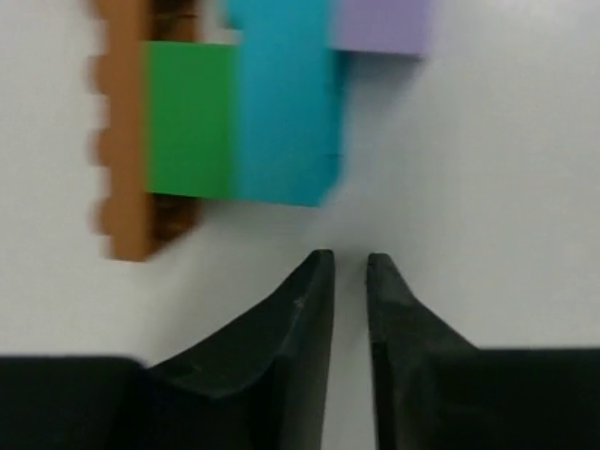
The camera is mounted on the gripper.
### Looking through the back of a transparency of this image, is the green brick at <190, 76> on the left or right of the purple brick at <382, 8>?
right

### Sorting the green brick at <190, 76> and the purple brick at <382, 8> by pixel row counted from the top, largest first, which ends up first in the list: the green brick at <190, 76> or the purple brick at <382, 8>?
the green brick

### A person faces the camera. To push the purple brick at <382, 8> toward the green brick at <190, 76>, which way should they slide it, their right or left?
right

### Going from the top of the image toward the bottom, which do you get to later: the green brick at <190, 76> or the purple brick at <382, 8>?
the green brick

